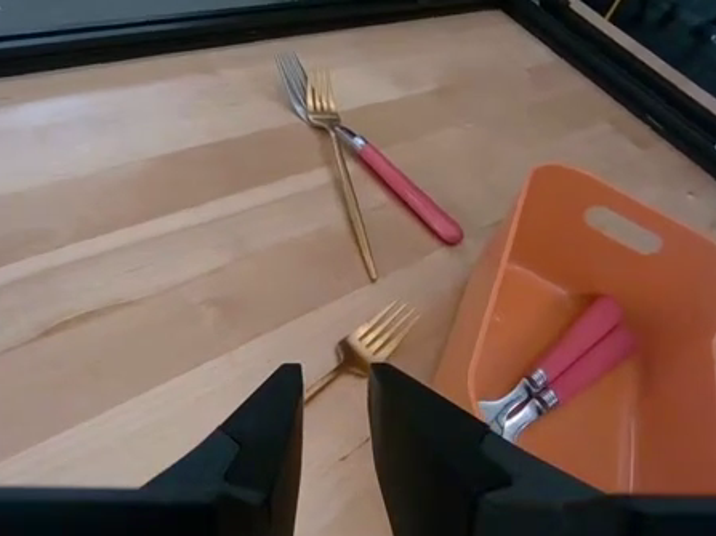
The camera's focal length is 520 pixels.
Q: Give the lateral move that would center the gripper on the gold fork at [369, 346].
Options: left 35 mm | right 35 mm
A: right 35 mm
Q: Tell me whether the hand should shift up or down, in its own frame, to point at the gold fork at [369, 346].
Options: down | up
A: down
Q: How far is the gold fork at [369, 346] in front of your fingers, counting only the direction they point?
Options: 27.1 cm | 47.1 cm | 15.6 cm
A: 15.6 cm
